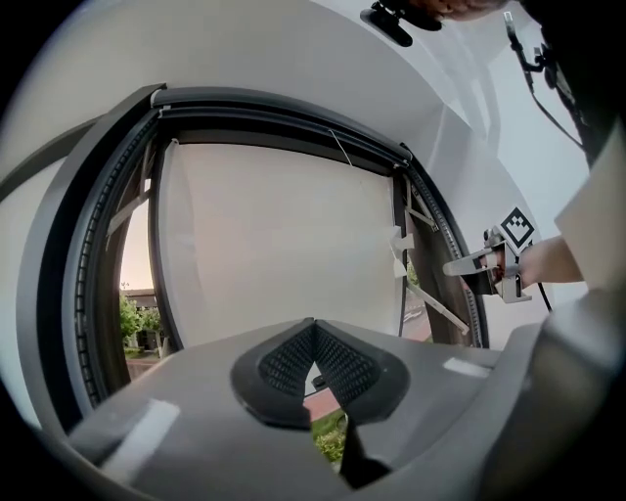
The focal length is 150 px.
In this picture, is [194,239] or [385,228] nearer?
[194,239]

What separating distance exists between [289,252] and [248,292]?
0.142m

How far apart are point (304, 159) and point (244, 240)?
29.3 cm

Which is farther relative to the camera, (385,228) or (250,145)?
(385,228)

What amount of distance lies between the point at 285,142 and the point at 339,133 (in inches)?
5.96

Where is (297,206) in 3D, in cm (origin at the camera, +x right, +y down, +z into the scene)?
(-4.3, -11.4, 39.6)

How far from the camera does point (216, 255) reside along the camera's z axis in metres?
0.304

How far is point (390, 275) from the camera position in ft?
1.868

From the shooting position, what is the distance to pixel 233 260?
322mm

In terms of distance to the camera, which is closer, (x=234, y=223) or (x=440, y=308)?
(x=234, y=223)

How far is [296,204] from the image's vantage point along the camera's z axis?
0.396 meters

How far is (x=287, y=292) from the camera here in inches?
15.04

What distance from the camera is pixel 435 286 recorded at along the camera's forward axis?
48.5 cm

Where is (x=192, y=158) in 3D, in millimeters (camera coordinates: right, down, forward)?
(-294, -220, 266)

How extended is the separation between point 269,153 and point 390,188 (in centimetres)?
50.9

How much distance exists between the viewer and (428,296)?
0.486 m

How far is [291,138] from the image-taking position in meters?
0.342

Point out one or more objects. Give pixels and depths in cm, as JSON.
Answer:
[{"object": "screen", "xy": [275, 246], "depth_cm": 36.9}]
